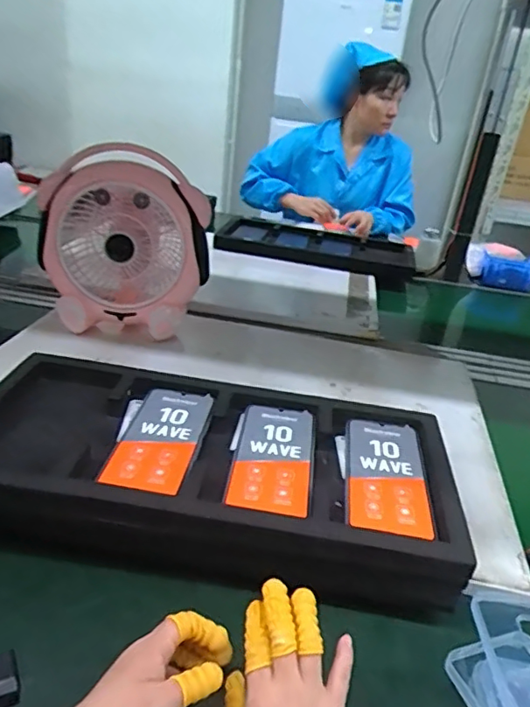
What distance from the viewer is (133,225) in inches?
33.60

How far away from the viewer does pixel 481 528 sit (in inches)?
22.44

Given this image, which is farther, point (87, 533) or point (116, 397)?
point (116, 397)

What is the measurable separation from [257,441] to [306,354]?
0.348 meters

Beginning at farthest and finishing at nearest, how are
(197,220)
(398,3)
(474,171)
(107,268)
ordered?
(398,3) > (474,171) > (107,268) > (197,220)

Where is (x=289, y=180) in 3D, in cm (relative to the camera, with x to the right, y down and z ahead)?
(8.1, -56.4, 179.6)

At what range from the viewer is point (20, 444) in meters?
0.540

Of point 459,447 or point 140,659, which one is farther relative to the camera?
point 459,447

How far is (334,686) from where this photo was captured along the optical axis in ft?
1.231

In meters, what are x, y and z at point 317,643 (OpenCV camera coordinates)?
(0.036, 0.202, 0.384)

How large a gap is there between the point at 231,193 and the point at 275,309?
1802 mm

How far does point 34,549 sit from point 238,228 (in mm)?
1016

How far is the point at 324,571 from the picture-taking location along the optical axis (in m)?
0.481

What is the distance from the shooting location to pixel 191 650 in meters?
0.408

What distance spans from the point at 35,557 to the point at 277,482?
23.5cm

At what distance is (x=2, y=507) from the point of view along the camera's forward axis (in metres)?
0.484

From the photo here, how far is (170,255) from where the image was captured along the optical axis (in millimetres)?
904

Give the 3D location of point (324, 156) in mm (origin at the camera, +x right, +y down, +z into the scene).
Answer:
(184, -614, 1712)

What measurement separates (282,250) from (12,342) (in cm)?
71.6

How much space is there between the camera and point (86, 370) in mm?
649

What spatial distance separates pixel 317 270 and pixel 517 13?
25.30 inches

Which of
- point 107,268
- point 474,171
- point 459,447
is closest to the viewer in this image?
point 459,447

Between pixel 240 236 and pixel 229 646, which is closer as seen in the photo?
pixel 229 646
